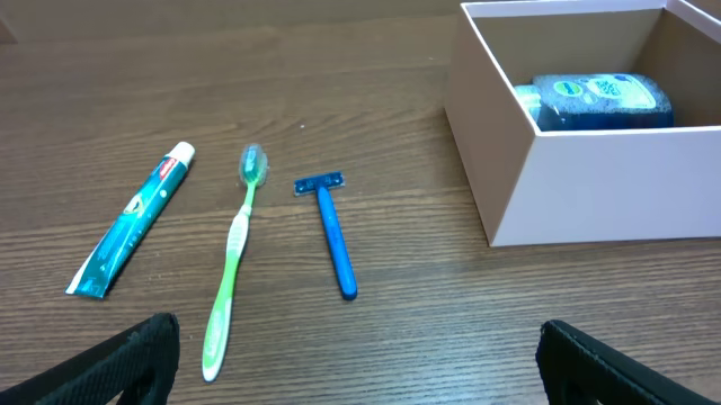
Viewing this image upside down (turned, not mirrored), which side of the blue razor near column 319, row 183 is the blue toothpaste tube near column 96, row 275 on, right or left?
Right
After turning the image 90 degrees counterclockwise, is the blue toothpaste tube near column 96, row 275 above or below the toothbrush near column 254, row 159?
Below
